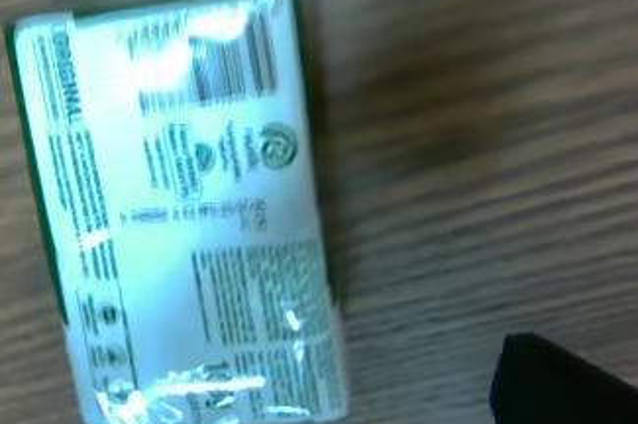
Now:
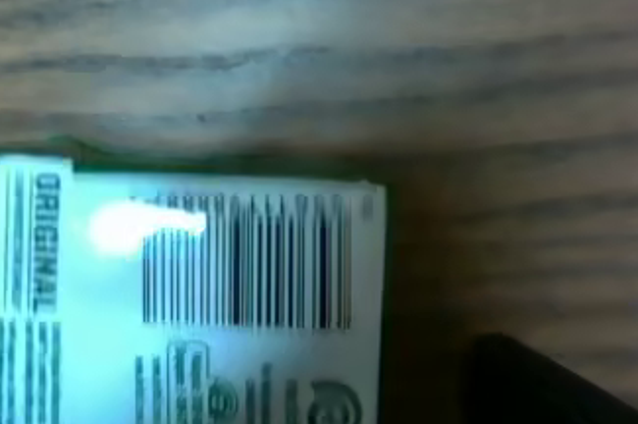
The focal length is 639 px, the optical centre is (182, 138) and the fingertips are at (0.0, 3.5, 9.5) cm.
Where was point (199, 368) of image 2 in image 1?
[185, 137]
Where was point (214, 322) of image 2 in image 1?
[189, 105]
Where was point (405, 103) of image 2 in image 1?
out of view
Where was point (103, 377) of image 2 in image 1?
[124, 158]
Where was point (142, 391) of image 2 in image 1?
[151, 161]
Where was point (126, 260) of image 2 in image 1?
[123, 77]
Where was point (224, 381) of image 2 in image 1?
[203, 142]
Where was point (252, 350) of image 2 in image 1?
[217, 117]
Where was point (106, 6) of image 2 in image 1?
out of view
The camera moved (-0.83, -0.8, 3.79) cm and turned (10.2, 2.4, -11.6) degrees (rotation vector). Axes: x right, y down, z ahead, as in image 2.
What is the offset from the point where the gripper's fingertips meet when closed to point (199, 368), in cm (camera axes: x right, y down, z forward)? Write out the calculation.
Same point in image 1: (185, 137)
Lens distortion: small
Corrected for the turn = (185, 137) rotated by (-10.2, -2.4, 11.6) degrees = (147, 249)
Parallax in y = 249 - 368 = -119 px
Pixels from centre = 249 - 138 = 111 px
Depth = (focal length · move down - pixels from centre · move ahead) / parallax = (639 · (-0.8) - 111 · 3.79) / (-119) = (-511.2 - 420.69) / (-119) = -931.89 / (-119) = 7.8 cm
Right of the camera = (x - centre x) · depth / focal length = (199 - 182) · 7.8 / 639 = 0.2 cm
Down from the camera = (y - centre y) · depth / focal length = (368 - 138) · 7.8 / 639 = 2.8 cm
From the fingertips = (right, down, depth) - fingertips = (0.2, 2.8, 7.8) - (0.0, 3.5, 9.5) = (0.2, -0.7, -1.7) cm
Between the fingers? maybe
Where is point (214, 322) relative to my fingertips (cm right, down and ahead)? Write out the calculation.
Same point in image 1: (189, 105)
Lens distortion: small
Corrected for the turn = (189, 105) rotated by (-10.2, -2.4, 11.6) degrees = (157, 218)
Parallax in y = 218 - 322 = -104 px
Pixels from centre = 218 - 138 = 80 px
Depth = (focal length · move down - pixels from centre · move ahead) / parallax = (639 · (-0.8) - 80 · 3.79) / (-104) = (-511.2 - 303.2) / (-104) = -814.4 / (-104) = 7.8 cm
Right of the camera = (x - centre x) · depth / focal length = (214 - 182) · 7.8 / 639 = 0.4 cm
Down from the camera = (y - centre y) · depth / focal length = (322 - 138) · 7.8 / 639 = 2.2 cm
From the fingertips = (right, down, depth) - fingertips = (0.4, 2.2, 7.8) - (0.0, 3.5, 9.5) = (0.4, -1.3, -1.7) cm
Between the fingers? maybe
